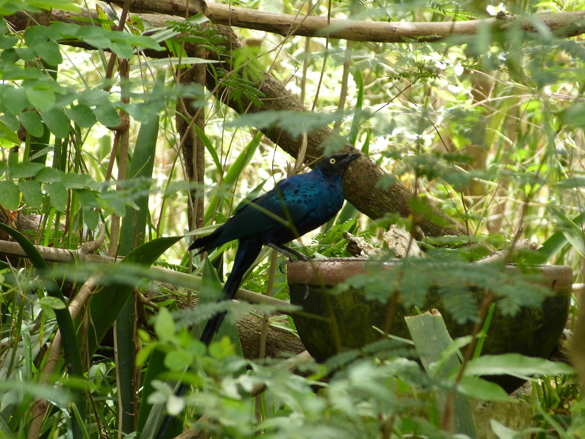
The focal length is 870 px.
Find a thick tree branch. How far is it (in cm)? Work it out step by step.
Location: (321, 137)
Edges: (12, 17), (465, 231)
Apparent size = √((465 - 12)² + (231 - 17)²) = 501 px
Actual size ≈ 85.2 cm
Distance from the camera = focal length × actual size / apparent size = 870 × 85.2 / 501 = 148.0 cm
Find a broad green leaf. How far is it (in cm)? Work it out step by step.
Location: (122, 290)
Edges: (88, 354), (159, 237)
Apparent size = √((159 - 88)² + (354 - 237)²) = 137 px
Actual size ≈ 16.9 cm
Distance from the camera = focal length × actual size / apparent size = 870 × 16.9 / 137 = 107.3 cm
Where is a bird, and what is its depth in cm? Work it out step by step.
Location: (277, 221)
Edges: (199, 339), (356, 152)
Apparent size = √((356 - 199)² + (339 - 152)²) = 244 px
Actual size ≈ 36.8 cm
Distance from the camera = focal length × actual size / apparent size = 870 × 36.8 / 244 = 131.2 cm
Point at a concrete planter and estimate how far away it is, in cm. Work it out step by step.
Location: (364, 314)
Edges: (292, 302), (565, 321)
Apparent size = √((565 - 292)² + (321 - 302)²) = 274 px
Actual size ≈ 31.4 cm
Distance from the camera = focal length × actual size / apparent size = 870 × 31.4 / 274 = 99.7 cm
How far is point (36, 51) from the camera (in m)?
0.93
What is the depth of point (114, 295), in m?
1.08
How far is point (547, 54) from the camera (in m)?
0.78
